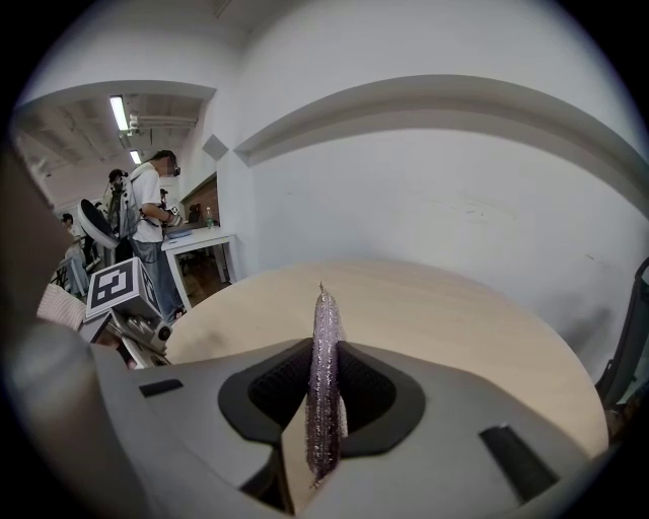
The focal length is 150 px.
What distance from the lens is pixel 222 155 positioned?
1122mm

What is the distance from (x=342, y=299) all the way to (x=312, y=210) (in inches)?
26.30

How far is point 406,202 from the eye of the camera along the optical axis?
60.4cm

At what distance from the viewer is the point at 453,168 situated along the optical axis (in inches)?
17.61

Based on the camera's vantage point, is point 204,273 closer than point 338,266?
No

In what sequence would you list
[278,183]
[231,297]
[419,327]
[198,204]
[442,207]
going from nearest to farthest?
[419,327]
[231,297]
[442,207]
[278,183]
[198,204]

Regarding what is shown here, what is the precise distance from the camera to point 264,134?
2.753 feet

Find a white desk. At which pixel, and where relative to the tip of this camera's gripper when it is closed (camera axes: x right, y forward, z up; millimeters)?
(198,240), offset (-980, 866, 215)

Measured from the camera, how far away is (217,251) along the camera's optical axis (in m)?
1.736

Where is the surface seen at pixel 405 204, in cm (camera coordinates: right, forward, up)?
(34.2, 61.0, 25.3)

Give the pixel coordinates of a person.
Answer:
(152, 219)

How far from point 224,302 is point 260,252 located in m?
1.107

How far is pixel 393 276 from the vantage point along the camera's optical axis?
528mm

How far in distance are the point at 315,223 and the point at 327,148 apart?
43.9cm

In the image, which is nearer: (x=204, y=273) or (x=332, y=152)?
(x=332, y=152)

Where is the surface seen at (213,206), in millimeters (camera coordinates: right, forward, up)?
(-1808, 2046, 886)

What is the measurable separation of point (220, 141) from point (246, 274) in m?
1.242

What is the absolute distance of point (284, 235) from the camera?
43.93 inches

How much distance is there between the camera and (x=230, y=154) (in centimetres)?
105.5
